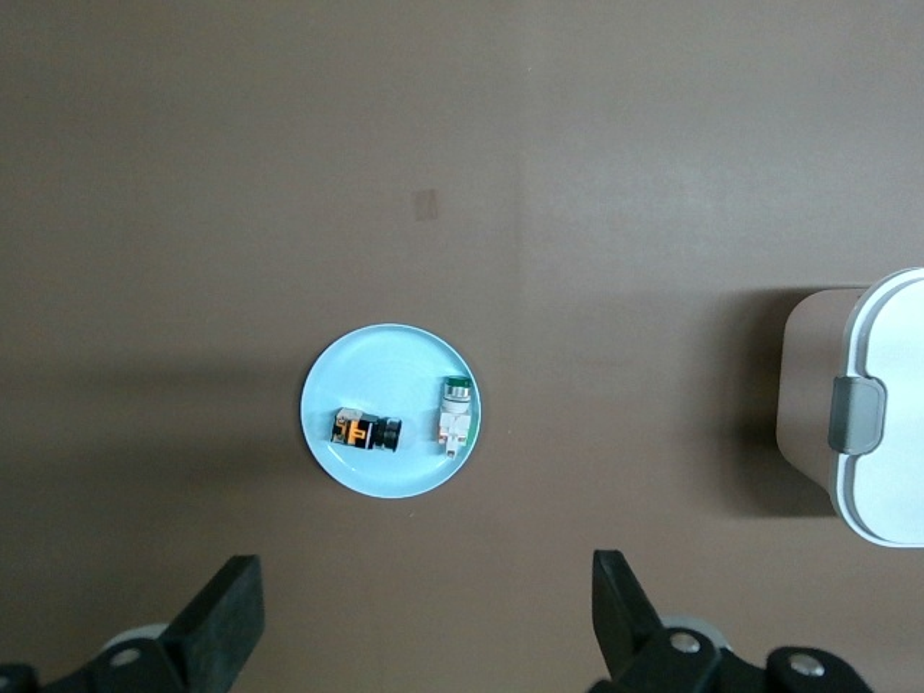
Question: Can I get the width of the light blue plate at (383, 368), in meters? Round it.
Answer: 0.19m

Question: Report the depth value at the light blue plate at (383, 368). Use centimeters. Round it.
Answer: 59cm

